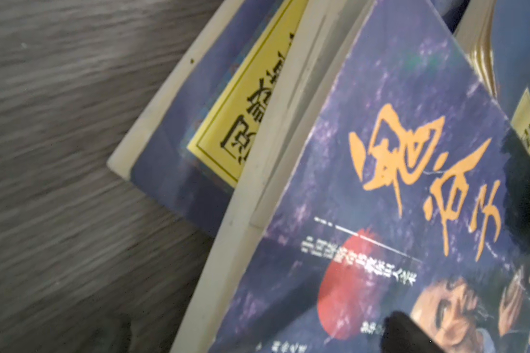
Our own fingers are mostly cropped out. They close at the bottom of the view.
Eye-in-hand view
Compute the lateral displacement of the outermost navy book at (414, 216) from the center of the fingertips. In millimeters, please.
62 millimeters right
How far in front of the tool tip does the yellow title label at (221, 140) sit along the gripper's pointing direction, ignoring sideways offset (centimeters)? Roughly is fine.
around 3 centimeters
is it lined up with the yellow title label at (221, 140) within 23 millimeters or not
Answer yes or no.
no
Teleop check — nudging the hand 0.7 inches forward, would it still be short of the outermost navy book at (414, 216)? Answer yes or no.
yes
